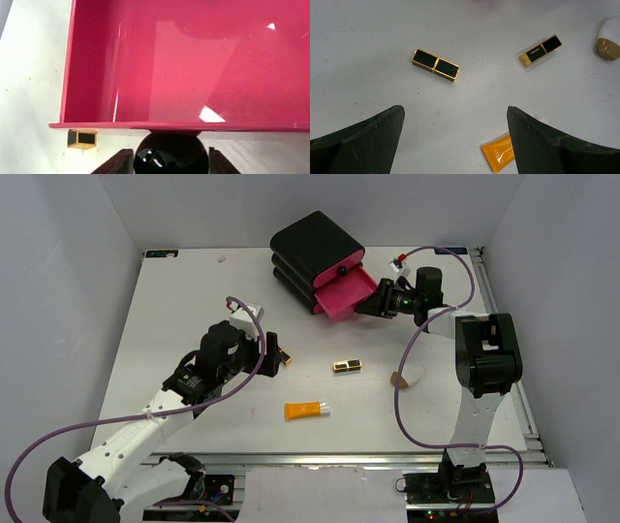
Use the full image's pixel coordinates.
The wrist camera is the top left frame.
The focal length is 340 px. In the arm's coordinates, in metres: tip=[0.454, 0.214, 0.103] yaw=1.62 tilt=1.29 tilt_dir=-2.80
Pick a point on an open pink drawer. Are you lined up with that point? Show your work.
Open pink drawer: at (236, 20)
Spot straight below the gripper: (170, 158)
Gap right in the picture ≈ 0.031 m
Gap up in the picture ≈ 0.061 m
Picture right, in the arm's axes = (cos(yaw), sin(yaw)) = (cos(1.62), sin(1.62)) = (-0.049, 0.999)
Picture up, in the arm's axes = (-sin(yaw), cos(yaw)) = (-0.999, -0.049)
Move = gap right * picture right + gap up * picture up = 0.031 * (-0.049, 0.999) + 0.061 * (-0.999, -0.049) = (-0.062, 0.028) m
Goal = tip + move = (0.454, 0.214) + (-0.062, 0.028) = (0.392, 0.242) m
Distance to move = sqrt((-0.062)^2 + 0.028^2) = 0.068 m
Lined up (within 0.02 m)? 0.068 >= 0.02, so no
